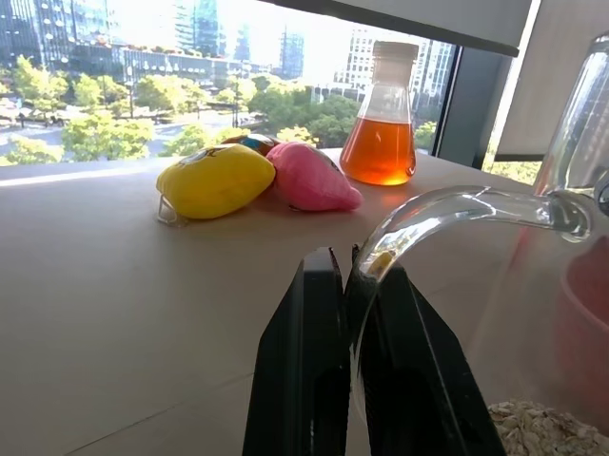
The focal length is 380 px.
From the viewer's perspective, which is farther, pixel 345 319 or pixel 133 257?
pixel 133 257

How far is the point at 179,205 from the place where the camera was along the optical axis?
0.30 meters

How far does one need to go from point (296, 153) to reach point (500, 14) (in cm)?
97.3

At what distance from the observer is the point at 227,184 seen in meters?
0.31

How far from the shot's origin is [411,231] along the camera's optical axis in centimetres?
8.1

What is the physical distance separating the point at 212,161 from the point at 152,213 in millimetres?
70

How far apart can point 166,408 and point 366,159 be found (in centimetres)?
36.9

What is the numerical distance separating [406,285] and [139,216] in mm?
291

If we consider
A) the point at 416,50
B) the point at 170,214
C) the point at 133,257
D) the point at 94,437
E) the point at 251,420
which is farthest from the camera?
the point at 416,50

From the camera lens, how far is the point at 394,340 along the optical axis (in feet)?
0.21

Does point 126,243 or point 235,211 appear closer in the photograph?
point 126,243

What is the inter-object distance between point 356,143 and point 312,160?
13.9cm

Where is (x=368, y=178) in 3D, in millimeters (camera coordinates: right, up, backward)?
(75, 60, -467)

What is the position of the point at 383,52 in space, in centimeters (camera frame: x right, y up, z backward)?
(8.6, 19.5, -42.4)

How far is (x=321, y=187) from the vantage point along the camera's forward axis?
342mm

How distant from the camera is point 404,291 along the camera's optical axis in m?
0.07

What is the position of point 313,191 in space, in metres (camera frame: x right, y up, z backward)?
(0.006, 0.032, -0.340)

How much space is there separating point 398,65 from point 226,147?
22.7cm

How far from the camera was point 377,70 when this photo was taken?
0.44m

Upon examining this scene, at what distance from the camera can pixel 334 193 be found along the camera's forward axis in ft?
1.15

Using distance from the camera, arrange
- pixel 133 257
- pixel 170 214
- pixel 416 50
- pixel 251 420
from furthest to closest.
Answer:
pixel 416 50, pixel 170 214, pixel 133 257, pixel 251 420

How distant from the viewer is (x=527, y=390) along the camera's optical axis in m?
0.15

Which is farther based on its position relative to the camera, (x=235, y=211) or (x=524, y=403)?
(x=235, y=211)
